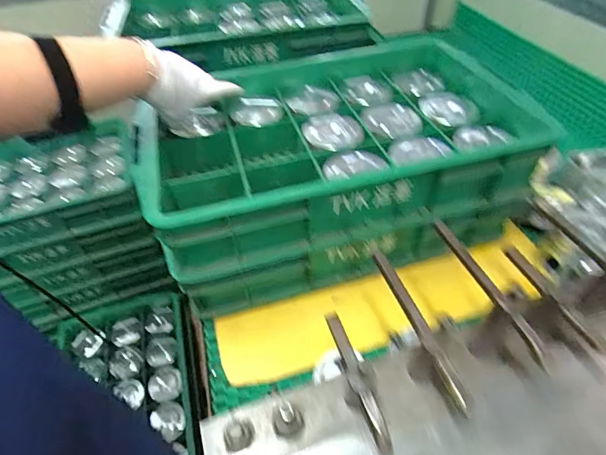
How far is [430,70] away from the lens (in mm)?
659

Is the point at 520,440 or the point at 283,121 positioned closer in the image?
the point at 520,440

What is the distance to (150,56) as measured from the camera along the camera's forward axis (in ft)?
1.403

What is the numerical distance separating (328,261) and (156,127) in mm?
303

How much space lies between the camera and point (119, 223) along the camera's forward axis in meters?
0.918

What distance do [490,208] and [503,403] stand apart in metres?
0.291

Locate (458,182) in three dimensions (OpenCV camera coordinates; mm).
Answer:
(192, -56, 467)

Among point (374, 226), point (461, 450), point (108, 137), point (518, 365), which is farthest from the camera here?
point (108, 137)

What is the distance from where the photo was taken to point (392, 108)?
58.7 cm

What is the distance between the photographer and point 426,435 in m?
0.283

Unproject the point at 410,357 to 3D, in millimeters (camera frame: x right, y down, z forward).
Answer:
(96, 116, 337)

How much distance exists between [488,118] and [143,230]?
2.598ft

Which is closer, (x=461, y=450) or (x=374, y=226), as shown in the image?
(x=461, y=450)

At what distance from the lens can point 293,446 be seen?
0.938ft

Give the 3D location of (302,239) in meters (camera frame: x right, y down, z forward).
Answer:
(0.000, 0.015, 0.461)

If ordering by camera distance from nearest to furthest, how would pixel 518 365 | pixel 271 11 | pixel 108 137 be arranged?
pixel 518 365, pixel 271 11, pixel 108 137

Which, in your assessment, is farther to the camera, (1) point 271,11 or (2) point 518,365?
(1) point 271,11

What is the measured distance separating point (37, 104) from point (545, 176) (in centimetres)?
70.2

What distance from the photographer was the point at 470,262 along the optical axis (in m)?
0.319

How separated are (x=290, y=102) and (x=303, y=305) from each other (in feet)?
1.074

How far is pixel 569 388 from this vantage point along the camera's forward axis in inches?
11.99

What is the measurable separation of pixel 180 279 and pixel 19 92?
0.797ft

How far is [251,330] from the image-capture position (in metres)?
0.536
